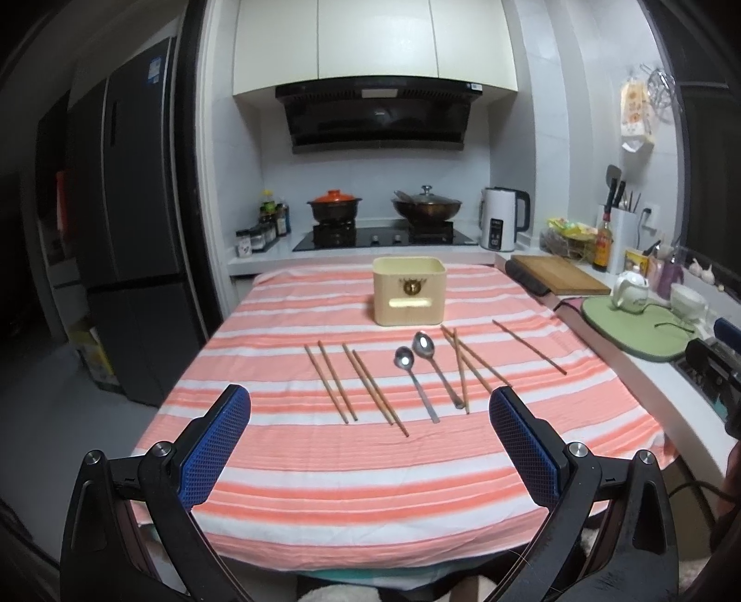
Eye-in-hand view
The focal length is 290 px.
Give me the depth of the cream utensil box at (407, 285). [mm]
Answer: The cream utensil box at (407, 285) sits about 609 millimeters away.
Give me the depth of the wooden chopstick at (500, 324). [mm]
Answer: The wooden chopstick at (500, 324) sits about 624 millimeters away.
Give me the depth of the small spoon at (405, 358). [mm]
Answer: The small spoon at (405, 358) sits about 514 millimeters away.
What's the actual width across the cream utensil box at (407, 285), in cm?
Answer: I'd say 15.8 centimeters.
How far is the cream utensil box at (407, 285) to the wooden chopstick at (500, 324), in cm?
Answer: approx 24.4 centimeters
